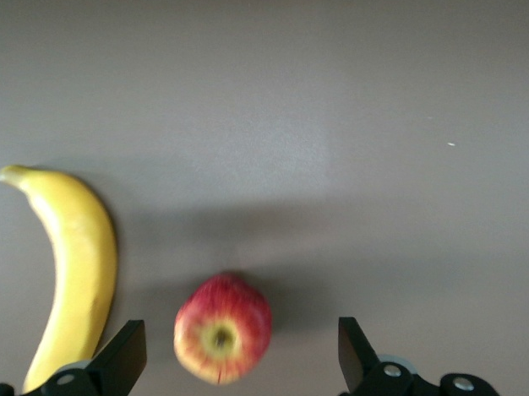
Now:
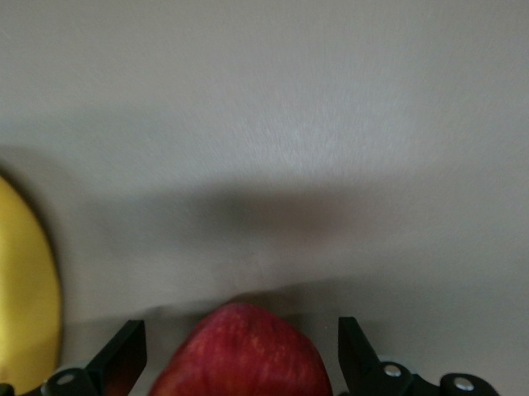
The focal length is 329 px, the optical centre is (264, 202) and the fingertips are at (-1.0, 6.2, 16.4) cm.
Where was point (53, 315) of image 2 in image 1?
[114, 280]
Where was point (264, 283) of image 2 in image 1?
[241, 263]
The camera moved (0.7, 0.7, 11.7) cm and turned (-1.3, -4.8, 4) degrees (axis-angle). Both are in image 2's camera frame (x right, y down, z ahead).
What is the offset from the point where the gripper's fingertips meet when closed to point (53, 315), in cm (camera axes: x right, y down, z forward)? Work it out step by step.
Match in image 1: (114, 280)
Lens distortion: small
Corrected for the turn = (114, 280) rotated by (1.3, 4.8, -4) degrees = (152, 279)
Shift in x = 152 - 53 = 99 px
Pixels from centre = 152 - 264 = -112 px
Depth = (focal length × move right - pixels from centre × move ahead) / shift = (329 × 0.7 - (-112) × 11.7) / 99 = (230.3 - (-1310.4)) / 99 = 1540.7 / 99 = 15.6 cm
Right of the camera ≈ -10.1 cm
Down from the camera ≈ 5.5 cm
From the fingertips = (right, down, depth) - fingertips = (-10.1, 5.5, 15.6) - (-1.0, 6.2, 16.4) = (-9.1, -0.7, -0.8) cm
Would closing now pinch that exact spot? no
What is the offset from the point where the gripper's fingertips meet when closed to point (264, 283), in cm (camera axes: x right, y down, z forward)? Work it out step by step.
Match in image 1: (241, 263)
Lens distortion: small
Corrected for the turn = (241, 263) rotated by (1.3, 4.8, -4) degrees = (273, 256)
Shift in y = 256 - 283 = -27 px
Pixels from centre = 256 - 202 = 54 px
Depth = (focal length × move down - pixels from centre × move ahead) / shift = (329 × 0.7 - 54 × 11.7) / (-27) = (230.3 - 631.8) / (-27) = -401.5 / (-27) = 14.9 cm
Right of the camera = (x - centre x) × depth / focal length = (264 - 264) × 14.9 / 329 = 0.0 cm
Down from the camera = (y - centre y) × depth / focal length = (283 - 202) × 14.9 / 329 = 3.7 cm
From the fingertips = (right, down, depth) - fingertips = (0.0, 3.7, 14.9) - (-1.0, 6.2, 16.4) = (1.0, -2.5, -1.5) cm
Would closing now pinch that exact spot? no
